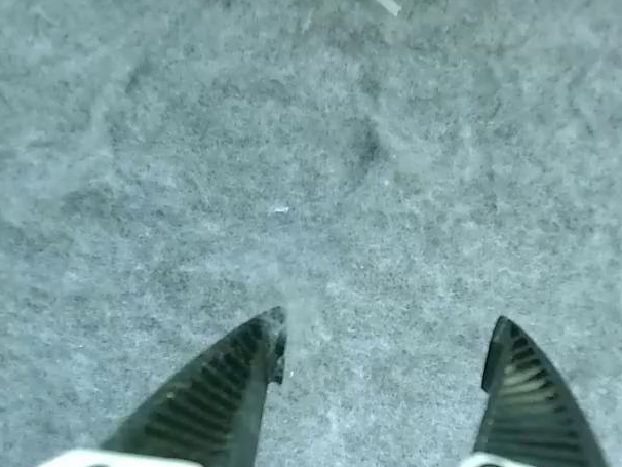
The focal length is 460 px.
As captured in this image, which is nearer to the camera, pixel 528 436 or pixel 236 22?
pixel 528 436

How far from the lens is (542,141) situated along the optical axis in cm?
16.6

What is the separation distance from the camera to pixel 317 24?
168 mm

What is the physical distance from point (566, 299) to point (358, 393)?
82mm

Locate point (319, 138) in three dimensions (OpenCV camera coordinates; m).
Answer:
(0.003, -0.034, 0.166)

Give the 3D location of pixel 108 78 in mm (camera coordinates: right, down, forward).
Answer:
(-71, -54, 165)

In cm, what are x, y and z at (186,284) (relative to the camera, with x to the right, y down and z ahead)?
(-4.3, 1.8, 16.2)

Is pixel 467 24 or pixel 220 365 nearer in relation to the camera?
pixel 220 365

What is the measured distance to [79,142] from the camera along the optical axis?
16.4 cm

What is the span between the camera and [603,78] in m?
0.169

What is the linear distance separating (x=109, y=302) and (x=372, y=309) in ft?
0.296

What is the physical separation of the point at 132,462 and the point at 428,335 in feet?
0.371

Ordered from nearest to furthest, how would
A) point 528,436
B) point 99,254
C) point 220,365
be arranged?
point 528,436
point 220,365
point 99,254

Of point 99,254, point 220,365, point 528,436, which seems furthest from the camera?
point 99,254

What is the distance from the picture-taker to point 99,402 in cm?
15.9

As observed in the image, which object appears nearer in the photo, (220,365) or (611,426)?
(220,365)

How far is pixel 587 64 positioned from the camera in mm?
169

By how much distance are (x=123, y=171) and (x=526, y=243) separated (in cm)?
14.4

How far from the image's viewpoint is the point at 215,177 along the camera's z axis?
16.5cm

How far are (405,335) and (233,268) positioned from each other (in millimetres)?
65

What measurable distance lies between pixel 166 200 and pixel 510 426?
0.126 m

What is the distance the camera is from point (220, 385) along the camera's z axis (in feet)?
0.321

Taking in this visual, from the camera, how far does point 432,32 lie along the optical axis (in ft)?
0.553
